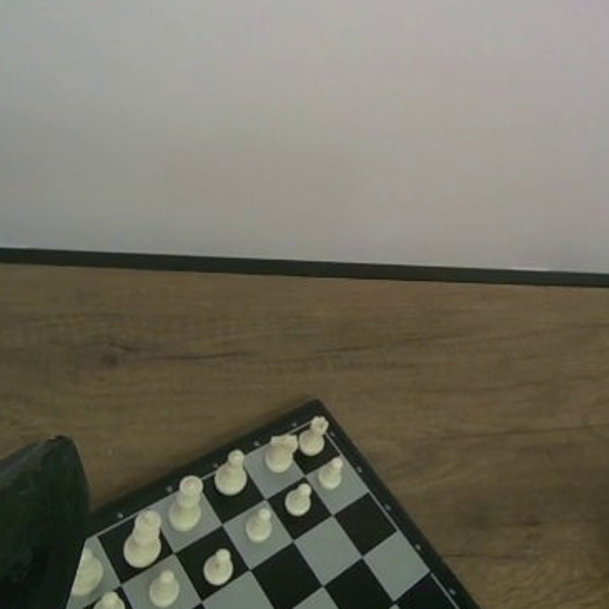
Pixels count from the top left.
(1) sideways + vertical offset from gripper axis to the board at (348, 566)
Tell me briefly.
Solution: The gripper should go 2.2 cm left and 28.0 cm down.
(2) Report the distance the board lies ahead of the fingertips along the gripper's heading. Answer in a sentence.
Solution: The approach depth from the fingertips to the board is about 20.6 cm.
